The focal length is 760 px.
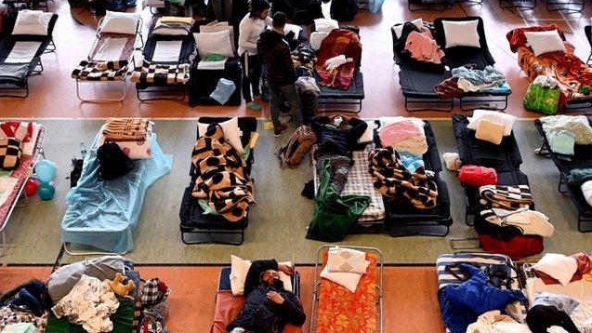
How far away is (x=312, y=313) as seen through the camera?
7950 millimetres

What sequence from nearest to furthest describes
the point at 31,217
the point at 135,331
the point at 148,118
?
the point at 135,331
the point at 31,217
the point at 148,118

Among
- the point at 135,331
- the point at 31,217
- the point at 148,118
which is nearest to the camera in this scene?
the point at 135,331

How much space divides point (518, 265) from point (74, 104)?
6.90 m

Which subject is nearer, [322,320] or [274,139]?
[322,320]

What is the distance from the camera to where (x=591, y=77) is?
11.5 metres

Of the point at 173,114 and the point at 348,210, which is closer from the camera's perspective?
the point at 348,210

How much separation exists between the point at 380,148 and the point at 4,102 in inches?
230

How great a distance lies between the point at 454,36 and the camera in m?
12.2

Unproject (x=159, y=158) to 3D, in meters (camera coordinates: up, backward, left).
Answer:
(0.10, -10.17, 1.81)

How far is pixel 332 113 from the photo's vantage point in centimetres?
1133

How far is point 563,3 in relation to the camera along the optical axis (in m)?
14.6

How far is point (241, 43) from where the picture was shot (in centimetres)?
1133

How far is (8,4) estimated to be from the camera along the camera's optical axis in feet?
46.4

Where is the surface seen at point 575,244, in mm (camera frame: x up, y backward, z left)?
(-934, -9093, -3368)

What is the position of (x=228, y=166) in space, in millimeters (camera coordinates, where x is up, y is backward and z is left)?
(-7, -9434, 837)

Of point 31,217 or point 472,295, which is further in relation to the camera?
point 31,217

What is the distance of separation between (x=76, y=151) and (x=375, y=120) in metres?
4.12

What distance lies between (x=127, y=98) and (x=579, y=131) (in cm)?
658

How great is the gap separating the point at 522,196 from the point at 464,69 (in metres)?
2.97

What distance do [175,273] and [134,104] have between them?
379 cm

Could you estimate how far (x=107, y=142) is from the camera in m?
9.59

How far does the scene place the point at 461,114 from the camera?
11.1 m
